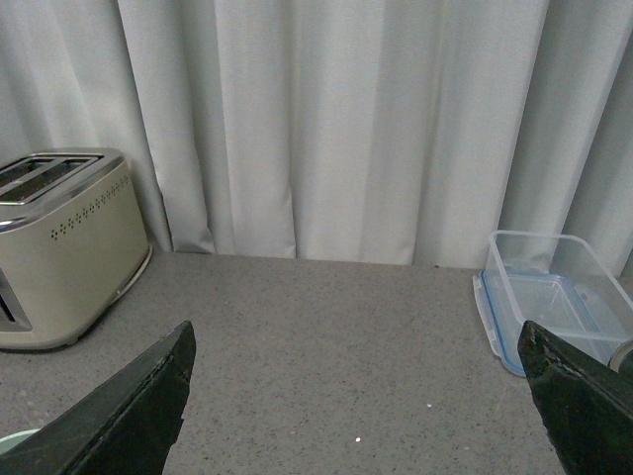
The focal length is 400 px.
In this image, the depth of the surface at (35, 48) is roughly fifty-three centimetres.
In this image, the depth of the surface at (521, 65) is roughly forty-eight centimetres.
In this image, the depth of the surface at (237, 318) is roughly fifty-three centimetres.
